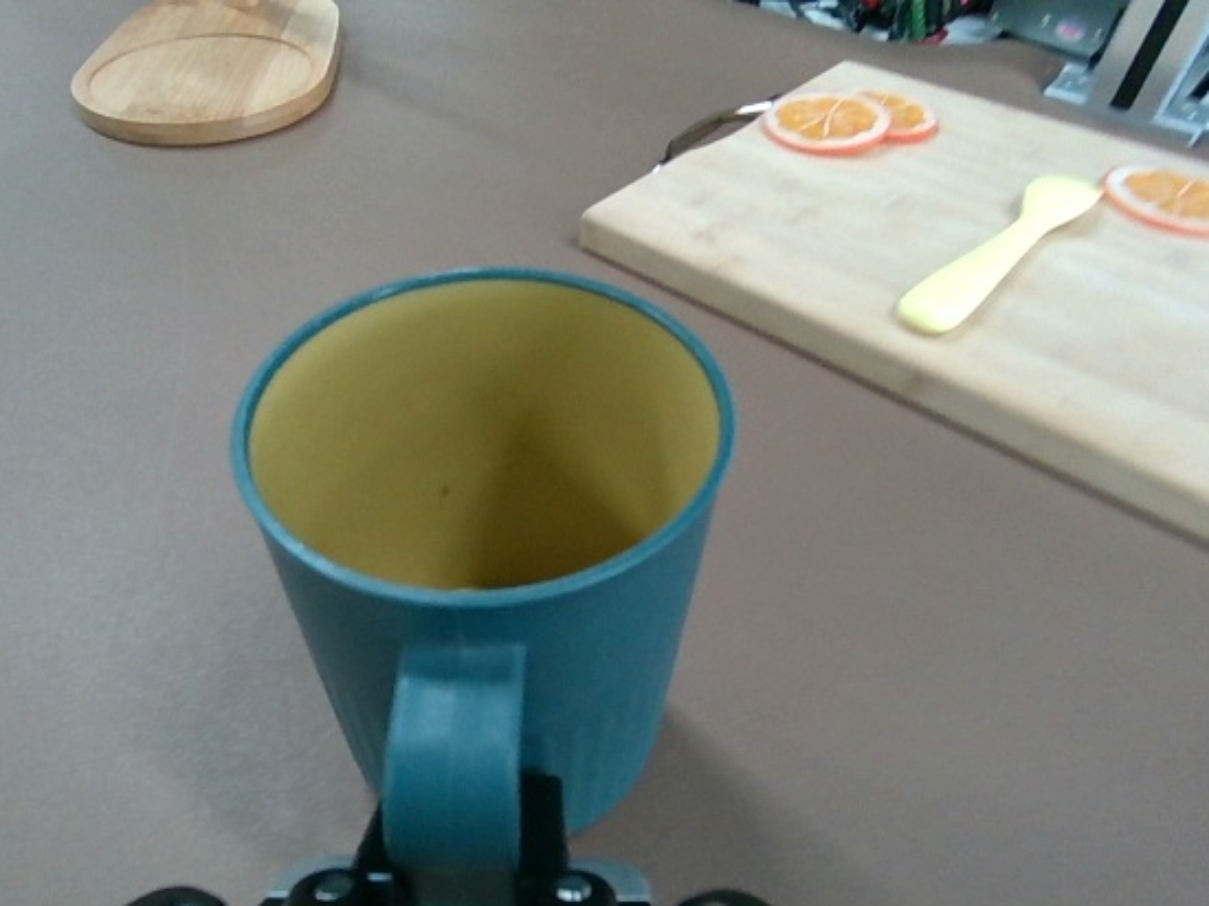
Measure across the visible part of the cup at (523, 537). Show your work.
Actual span ~ 10.8 cm
Endpoints: (419, 277), (625, 789)
Apparent span = sqrt((625 - 419)**2 + (789 - 277)**2) = 552 px
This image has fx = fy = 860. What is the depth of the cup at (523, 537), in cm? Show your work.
Distance = focal length * actual span / apparent span = 860 * 10.8 / 552 = 16.8 cm
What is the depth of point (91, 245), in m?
0.37
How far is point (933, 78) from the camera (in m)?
0.50
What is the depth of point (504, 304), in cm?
16.1
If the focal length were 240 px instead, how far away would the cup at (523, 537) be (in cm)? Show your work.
Distance = focal length * actual span / apparent span = 240 * 10.8 / 552 = 4.7 cm
